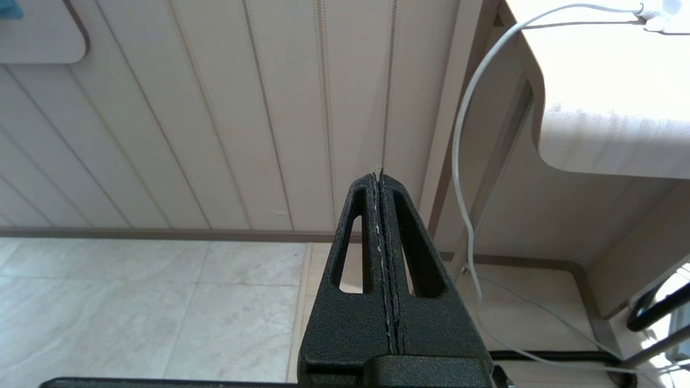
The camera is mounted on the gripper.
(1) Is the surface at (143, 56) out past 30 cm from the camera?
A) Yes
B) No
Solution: A
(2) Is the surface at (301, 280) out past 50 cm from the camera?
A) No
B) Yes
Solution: B
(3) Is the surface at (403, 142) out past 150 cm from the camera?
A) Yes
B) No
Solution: B
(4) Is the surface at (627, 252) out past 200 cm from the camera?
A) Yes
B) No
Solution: B
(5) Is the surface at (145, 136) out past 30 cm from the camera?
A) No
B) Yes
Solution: B
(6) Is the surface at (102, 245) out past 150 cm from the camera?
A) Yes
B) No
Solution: B
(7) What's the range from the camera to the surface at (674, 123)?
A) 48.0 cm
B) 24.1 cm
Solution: B
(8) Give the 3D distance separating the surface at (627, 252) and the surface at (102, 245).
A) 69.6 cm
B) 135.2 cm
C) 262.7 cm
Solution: B
